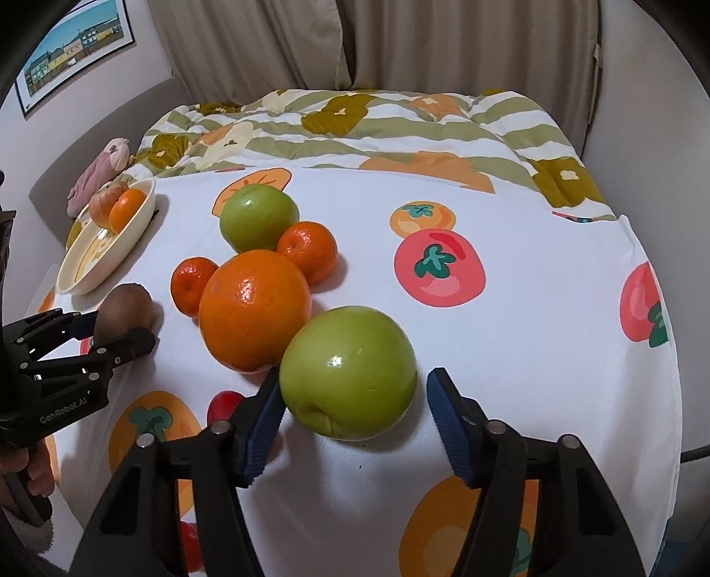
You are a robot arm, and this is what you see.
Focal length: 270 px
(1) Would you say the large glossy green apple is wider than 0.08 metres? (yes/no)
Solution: No.
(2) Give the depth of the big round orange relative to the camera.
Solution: Roughly 0.109 metres.
